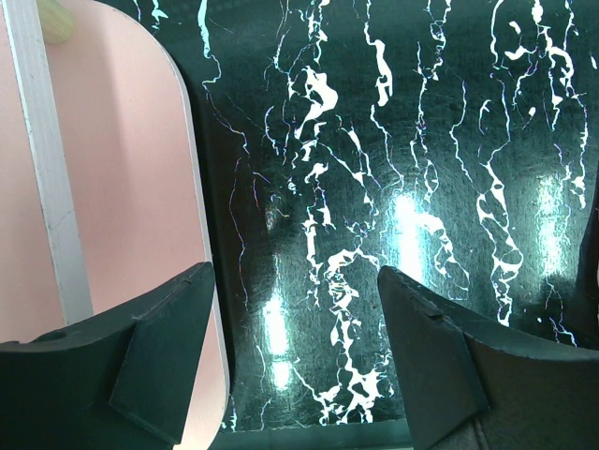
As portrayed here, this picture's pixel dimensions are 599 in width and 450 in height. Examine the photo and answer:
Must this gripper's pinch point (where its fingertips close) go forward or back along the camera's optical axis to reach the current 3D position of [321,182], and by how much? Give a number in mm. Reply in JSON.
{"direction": "forward", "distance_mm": 158}

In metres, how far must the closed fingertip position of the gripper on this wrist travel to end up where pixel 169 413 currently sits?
0.067

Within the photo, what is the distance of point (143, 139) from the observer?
27.9cm

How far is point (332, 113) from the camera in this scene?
30.2 cm

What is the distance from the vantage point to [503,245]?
1.007 feet

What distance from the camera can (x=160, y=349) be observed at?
9.4 cm

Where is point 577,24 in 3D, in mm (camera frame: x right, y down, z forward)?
(220, -162, 288)

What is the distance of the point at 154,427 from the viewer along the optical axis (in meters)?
0.092

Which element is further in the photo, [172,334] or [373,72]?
[373,72]

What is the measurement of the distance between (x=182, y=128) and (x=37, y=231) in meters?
0.173

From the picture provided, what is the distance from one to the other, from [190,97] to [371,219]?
0.600ft

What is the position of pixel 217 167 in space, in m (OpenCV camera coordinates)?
(-0.071, -0.052, 0.309)

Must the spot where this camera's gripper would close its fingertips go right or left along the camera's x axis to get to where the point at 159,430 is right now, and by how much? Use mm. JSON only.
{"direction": "left", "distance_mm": 35}

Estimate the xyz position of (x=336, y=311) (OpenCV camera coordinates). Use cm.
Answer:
(3.1, 7.2, 31.8)

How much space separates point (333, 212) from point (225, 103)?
128 mm

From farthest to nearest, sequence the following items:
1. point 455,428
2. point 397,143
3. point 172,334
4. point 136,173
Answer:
point 397,143
point 136,173
point 172,334
point 455,428

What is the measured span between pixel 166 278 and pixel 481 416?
26.2cm

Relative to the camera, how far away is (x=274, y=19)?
0.296 meters

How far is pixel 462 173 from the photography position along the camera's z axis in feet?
0.992

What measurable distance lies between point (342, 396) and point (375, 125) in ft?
0.779

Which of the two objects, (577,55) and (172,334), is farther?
(577,55)

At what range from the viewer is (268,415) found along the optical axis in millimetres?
329

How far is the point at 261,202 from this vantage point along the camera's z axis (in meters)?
0.311

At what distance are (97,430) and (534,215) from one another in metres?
0.336

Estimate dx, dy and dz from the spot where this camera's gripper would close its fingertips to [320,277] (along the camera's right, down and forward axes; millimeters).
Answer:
(19, 23, 166)

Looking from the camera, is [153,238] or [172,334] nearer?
[172,334]

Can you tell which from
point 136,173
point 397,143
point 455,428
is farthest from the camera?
point 397,143
